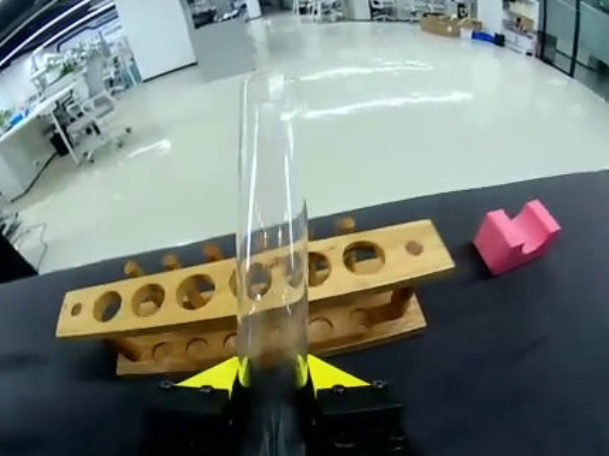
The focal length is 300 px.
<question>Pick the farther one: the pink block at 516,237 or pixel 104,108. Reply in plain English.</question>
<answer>Pixel 104,108.</answer>
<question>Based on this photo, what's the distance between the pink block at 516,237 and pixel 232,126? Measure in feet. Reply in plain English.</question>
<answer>They're about 7.7 ft apart.</answer>
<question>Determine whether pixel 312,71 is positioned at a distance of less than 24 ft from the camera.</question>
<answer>yep</answer>
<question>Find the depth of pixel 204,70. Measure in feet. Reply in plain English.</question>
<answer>It's 10.2 ft away.</answer>
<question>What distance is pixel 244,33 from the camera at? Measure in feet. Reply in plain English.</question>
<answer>About 9.6 ft.</answer>
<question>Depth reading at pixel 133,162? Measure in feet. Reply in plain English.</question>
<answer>Approximately 7.0 ft.</answer>
